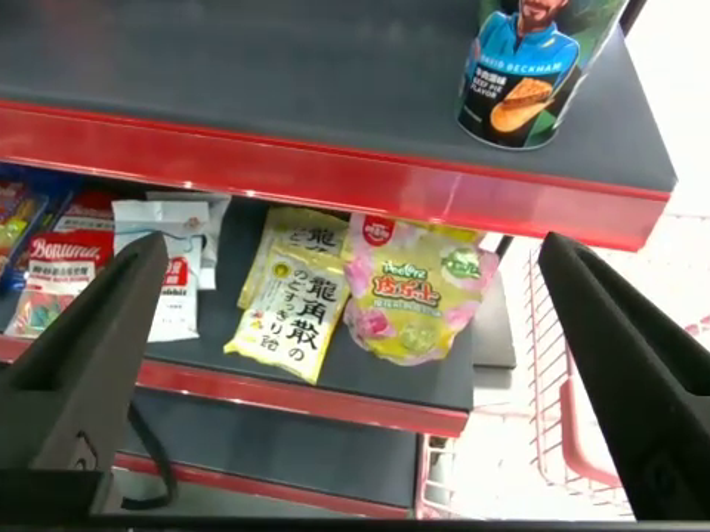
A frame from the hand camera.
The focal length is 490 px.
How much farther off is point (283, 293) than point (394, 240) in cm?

11.7 centimeters

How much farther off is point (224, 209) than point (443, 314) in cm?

17.3 centimeters

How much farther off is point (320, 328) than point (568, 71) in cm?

40.1 centimeters

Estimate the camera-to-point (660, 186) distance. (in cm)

29.4 centimeters

